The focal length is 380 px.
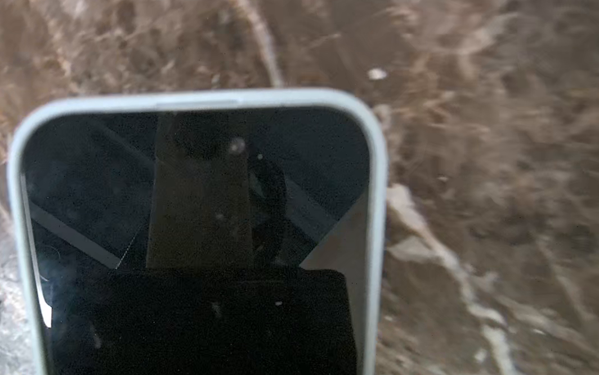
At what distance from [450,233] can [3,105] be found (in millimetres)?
159

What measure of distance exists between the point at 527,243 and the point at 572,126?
3.7cm

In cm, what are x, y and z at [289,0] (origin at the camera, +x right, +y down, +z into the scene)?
(-0.5, -5.6, 13.2)

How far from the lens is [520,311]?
143 millimetres

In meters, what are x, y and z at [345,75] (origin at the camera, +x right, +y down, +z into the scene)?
(0.013, -0.033, 0.134)

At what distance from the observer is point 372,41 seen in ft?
0.45

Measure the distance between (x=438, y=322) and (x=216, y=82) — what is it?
0.11m

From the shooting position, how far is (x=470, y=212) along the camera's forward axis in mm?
141

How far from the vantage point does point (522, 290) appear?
0.14 meters

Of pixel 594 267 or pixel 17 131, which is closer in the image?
pixel 17 131

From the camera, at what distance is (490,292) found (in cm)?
14.2

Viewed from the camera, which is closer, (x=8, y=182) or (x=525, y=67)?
(x=8, y=182)

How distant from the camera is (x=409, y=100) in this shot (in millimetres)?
138

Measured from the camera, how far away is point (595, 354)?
5.80 inches

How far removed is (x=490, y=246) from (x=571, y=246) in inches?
1.00

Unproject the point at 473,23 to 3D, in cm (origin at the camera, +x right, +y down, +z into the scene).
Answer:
(5.2, -4.7, 14.1)

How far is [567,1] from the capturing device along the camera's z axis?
14.5cm

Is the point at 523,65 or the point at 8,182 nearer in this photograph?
the point at 8,182

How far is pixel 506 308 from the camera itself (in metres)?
0.14

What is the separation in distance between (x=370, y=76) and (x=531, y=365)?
0.10 meters
